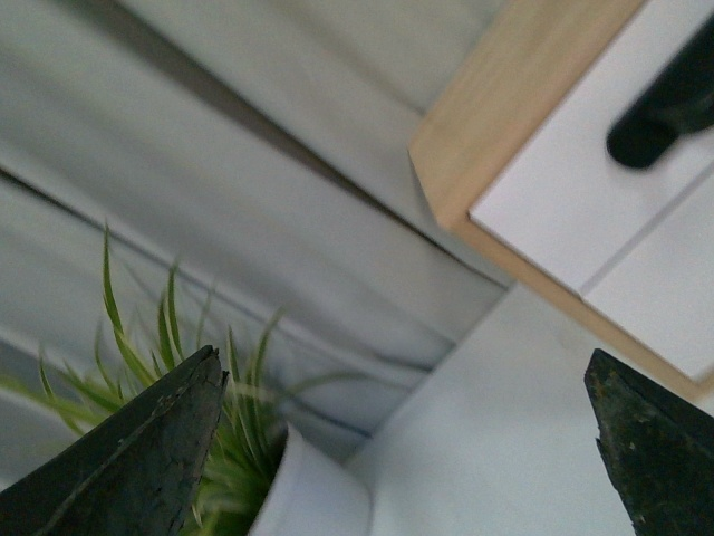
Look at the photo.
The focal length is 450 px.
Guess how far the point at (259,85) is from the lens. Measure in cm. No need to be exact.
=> ~43 cm
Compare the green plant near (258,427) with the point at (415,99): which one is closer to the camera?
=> the point at (415,99)
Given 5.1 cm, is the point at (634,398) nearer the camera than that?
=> no
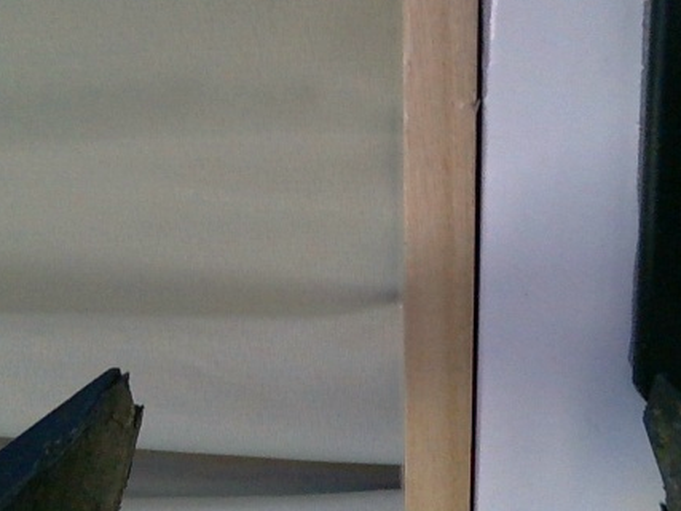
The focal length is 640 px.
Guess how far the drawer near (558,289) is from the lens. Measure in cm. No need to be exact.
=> ~10 cm
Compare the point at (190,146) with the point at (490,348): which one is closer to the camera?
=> the point at (490,348)
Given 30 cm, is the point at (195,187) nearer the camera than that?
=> no
